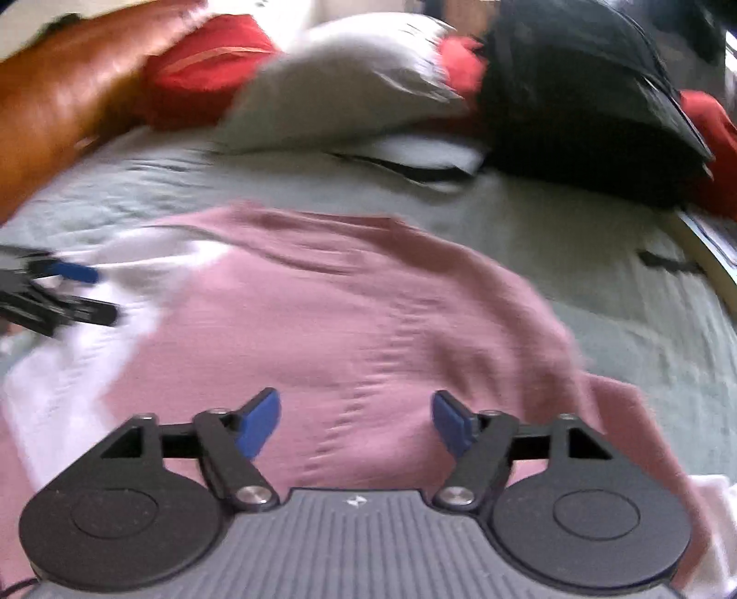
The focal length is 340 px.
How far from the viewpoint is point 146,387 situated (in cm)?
21.5

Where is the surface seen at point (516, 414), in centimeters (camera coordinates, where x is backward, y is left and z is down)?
(-17.7, -9.2, 5.7)

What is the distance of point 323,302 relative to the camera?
259mm

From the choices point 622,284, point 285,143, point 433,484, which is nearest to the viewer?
point 433,484

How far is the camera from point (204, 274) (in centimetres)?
29.6

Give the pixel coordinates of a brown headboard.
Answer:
(60, 115)

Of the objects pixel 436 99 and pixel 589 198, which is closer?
pixel 589 198

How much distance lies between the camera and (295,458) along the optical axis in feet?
0.588

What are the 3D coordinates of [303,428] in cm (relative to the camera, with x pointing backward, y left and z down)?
(-19.2, 3.1, 6.6)

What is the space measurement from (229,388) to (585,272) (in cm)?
31.9

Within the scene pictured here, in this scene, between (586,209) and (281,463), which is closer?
(281,463)

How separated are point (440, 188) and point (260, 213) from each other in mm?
215

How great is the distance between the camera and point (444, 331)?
9.04 inches

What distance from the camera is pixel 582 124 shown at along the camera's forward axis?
280mm

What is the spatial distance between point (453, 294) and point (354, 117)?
0.371 metres

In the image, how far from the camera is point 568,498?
0.049 meters

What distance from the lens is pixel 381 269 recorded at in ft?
0.922

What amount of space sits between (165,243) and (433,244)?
0.294 meters
